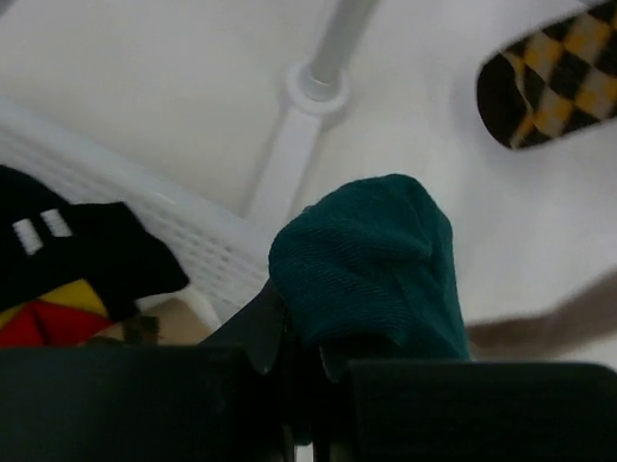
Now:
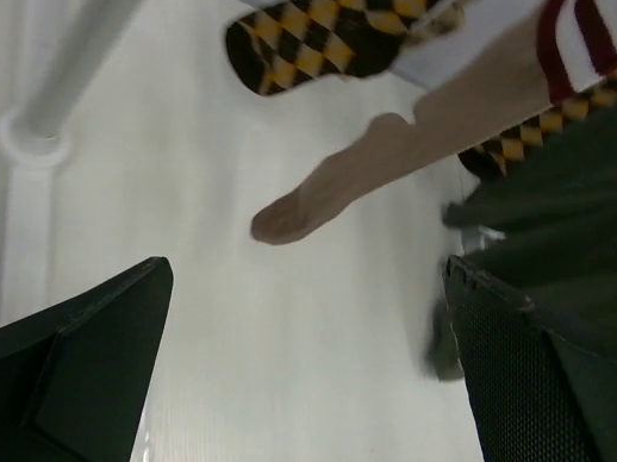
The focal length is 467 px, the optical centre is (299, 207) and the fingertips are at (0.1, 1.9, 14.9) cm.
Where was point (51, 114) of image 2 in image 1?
[331, 62]
